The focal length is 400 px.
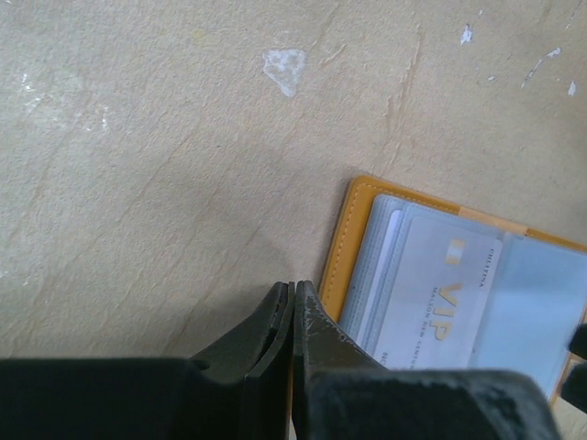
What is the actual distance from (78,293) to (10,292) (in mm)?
19

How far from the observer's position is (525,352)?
0.190 m

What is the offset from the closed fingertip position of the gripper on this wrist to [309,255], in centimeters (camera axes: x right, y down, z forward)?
(0.6, -1.2, 1.1)

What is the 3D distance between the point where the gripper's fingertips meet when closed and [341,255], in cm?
2.4

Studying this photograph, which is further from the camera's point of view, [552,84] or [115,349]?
[552,84]

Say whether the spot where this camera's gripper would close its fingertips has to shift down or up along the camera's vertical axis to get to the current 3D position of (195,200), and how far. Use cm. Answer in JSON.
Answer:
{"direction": "up", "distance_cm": 3.3}

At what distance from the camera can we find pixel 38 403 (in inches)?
1.24

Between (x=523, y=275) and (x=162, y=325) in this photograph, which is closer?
(x=162, y=325)

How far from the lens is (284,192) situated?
0.500ft

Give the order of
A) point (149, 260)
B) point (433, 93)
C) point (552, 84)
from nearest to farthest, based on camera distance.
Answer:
1. point (149, 260)
2. point (433, 93)
3. point (552, 84)

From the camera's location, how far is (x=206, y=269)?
148mm

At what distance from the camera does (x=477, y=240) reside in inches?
6.58

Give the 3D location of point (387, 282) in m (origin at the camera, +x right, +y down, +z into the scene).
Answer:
(0.038, 0.025, 0.155)

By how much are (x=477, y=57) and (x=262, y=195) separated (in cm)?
11.5

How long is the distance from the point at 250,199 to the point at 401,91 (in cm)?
7.7

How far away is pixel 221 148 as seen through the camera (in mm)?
143

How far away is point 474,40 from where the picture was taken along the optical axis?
0.169 m

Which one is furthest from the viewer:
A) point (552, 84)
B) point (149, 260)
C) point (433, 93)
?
point (552, 84)

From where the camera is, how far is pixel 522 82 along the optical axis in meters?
0.180

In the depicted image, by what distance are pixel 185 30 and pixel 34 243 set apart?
8.5 cm

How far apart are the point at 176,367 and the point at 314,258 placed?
0.423 feet

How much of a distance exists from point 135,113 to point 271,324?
0.085 meters

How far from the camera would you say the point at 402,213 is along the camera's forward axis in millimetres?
153

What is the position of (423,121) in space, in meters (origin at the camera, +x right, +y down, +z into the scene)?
(0.056, -0.042, 0.167)

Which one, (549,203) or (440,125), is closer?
(440,125)

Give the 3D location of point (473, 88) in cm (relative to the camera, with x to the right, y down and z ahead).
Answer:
(8.1, -5.9, 17.2)

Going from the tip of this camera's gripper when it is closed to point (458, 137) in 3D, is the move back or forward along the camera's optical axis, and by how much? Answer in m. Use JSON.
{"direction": "forward", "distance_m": 0.025}
